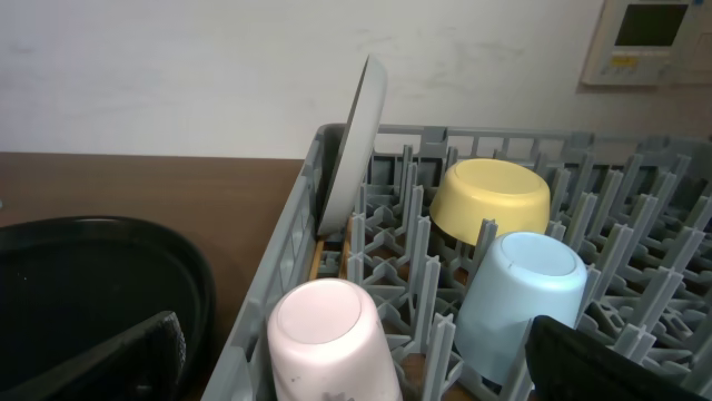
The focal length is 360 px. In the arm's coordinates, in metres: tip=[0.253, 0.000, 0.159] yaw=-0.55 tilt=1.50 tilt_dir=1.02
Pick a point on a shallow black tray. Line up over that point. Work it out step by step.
Shallow black tray: pixel (97, 272)
Going straight down, the gripper lands: below the picture
Gap right in the picture ≈ -0.263 m
Gap up in the picture ≈ 0.216 m
Picture right, in the arm's axes = (cos(yaw), sin(yaw)) = (cos(-0.55), sin(-0.55)) = (0.853, -0.523)
Picture up, in the arm's axes = (-sin(yaw), cos(yaw)) = (0.523, 0.853)
Move = gap right · picture right + gap up · picture up = -0.263 · (0.853, -0.523) + 0.216 · (0.523, 0.853) = (-0.111, 0.322) m
Target = tip + move = (0.253, 0.000) + (-0.111, 0.322) = (0.142, 0.322) m
Distance to move = √((-0.111)² + 0.322²) = 0.341 m
Lined up before the move (within 0.02 m)? 0.341 ≥ 0.02, so no
